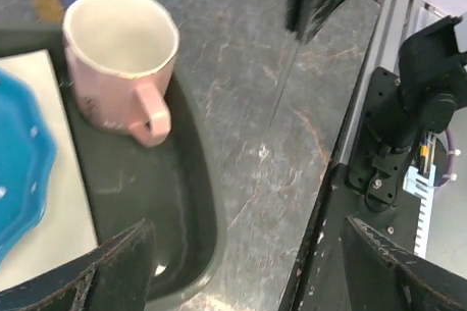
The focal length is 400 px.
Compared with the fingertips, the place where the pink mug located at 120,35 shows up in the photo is higher.
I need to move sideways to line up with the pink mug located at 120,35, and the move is 4 in left.
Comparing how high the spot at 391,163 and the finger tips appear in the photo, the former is higher.
